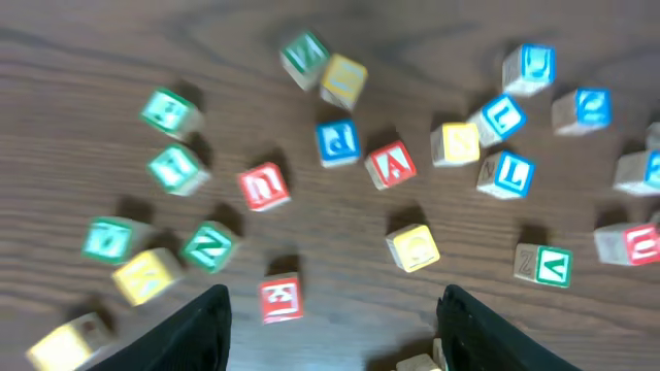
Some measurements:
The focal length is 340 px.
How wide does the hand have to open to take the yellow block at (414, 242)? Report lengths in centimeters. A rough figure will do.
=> about 3 centimetres
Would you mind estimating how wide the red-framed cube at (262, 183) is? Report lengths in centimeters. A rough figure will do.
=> about 3 centimetres
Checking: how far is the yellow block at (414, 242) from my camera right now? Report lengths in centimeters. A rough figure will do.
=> about 27 centimetres
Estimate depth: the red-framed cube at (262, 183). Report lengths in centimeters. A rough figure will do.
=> about 26 centimetres
